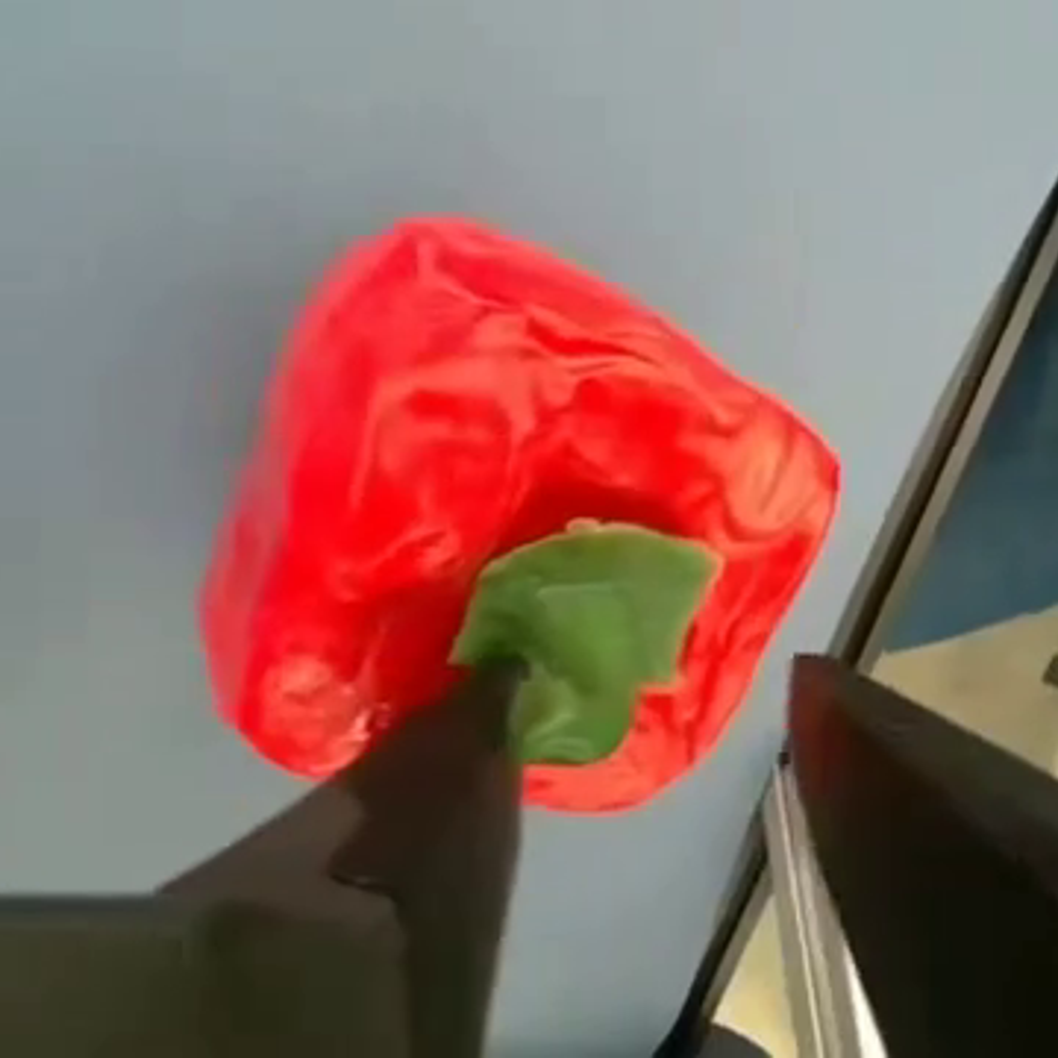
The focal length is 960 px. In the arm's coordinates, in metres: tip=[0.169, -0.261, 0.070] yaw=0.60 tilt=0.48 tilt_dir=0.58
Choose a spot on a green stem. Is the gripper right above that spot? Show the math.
Green stem: at (583, 624)
Going straight down, the gripper lands at: (653, 704)
Error right in the image ~ -0.010 m
Error up in the image ~ 0.013 m
Image right, in the arm's axes = (cos(yaw), sin(yaw)) = (cos(0.60), sin(0.60)) = (0.825, 0.565)
Image up, in the arm's axes = (-sin(yaw), cos(yaw)) = (-0.565, 0.825)
Move = error right * image right + error up * image up = -0.010 * (0.825, 0.565) + 0.013 * (-0.565, 0.825) = (-0.016, 0.005) m
New position = tip + move = (0.169, -0.261) + (-0.016, 0.005) = (0.153, -0.256) m
Distance to move = sqrt((-0.016)**2 + 0.005**2) = 0.017 m
Lined up (within 0.02 m)? 0.017 < 0.02, so yes
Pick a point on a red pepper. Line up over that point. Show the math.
Red pepper: at (498, 504)
Going straight down, the gripper lands at: (653, 704)
Error right in the image ~ -0.016 m
Error up in the image ~ 0.026 m
Image right, in the arm's axes = (cos(yaw), sin(yaw)) = (cos(0.60), sin(0.60)) = (0.825, 0.565)
Image up, in the arm's axes = (-sin(yaw), cos(yaw)) = (-0.565, 0.825)
Move = error right * image right + error up * image up = -0.016 * (0.825, 0.565) + 0.026 * (-0.565, 0.825) = (-0.028, 0.012) m
New position = tip + move = (0.169, -0.261) + (-0.028, 0.012) = (0.141, -0.249) m
Distance to move = sqrt((-0.028)**2 + 0.012**2) = 0.030 m
Lined up already (within 0.02 m)? 0.030 >= 0.02, so no
